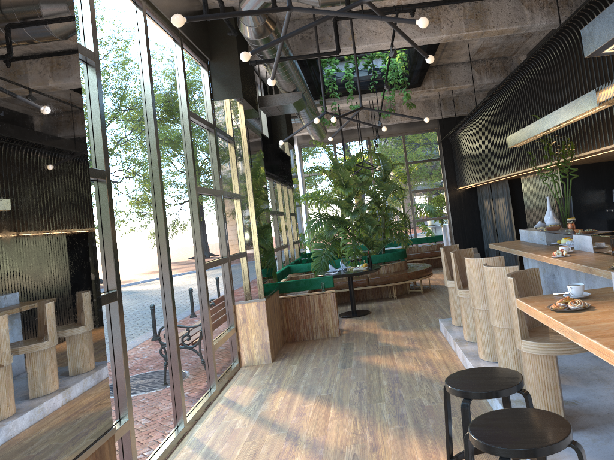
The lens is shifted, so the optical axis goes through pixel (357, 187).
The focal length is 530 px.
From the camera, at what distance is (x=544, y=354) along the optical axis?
333cm

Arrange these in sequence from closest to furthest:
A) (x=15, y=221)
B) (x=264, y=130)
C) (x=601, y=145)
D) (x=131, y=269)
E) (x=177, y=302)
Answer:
(x=15, y=221), (x=131, y=269), (x=177, y=302), (x=601, y=145), (x=264, y=130)

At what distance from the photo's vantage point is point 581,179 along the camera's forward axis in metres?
8.41

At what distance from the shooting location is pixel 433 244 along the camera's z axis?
14523 mm

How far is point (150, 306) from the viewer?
4206 mm

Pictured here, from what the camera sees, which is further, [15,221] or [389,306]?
[389,306]

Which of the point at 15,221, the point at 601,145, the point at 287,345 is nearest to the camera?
the point at 15,221

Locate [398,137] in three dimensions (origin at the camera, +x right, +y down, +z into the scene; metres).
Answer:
(1.13, -1.40, 14.87)

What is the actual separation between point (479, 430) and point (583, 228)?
22.6 feet

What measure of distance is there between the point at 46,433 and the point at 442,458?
2409 mm

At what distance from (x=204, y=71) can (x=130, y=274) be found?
3375 millimetres

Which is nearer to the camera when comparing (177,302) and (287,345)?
(177,302)

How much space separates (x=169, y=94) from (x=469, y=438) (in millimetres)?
4251

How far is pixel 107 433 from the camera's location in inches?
97.7

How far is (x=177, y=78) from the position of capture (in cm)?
554

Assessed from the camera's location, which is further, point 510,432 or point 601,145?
point 601,145

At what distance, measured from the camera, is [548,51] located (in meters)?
6.75

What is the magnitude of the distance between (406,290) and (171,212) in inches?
257

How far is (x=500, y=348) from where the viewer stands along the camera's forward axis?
13.9 ft

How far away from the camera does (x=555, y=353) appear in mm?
3298

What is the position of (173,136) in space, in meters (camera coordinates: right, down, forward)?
(-1.80, -0.50, 5.21)

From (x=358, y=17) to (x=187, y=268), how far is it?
3247 mm

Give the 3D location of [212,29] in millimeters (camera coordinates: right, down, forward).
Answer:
(-1822, -1986, 6667)
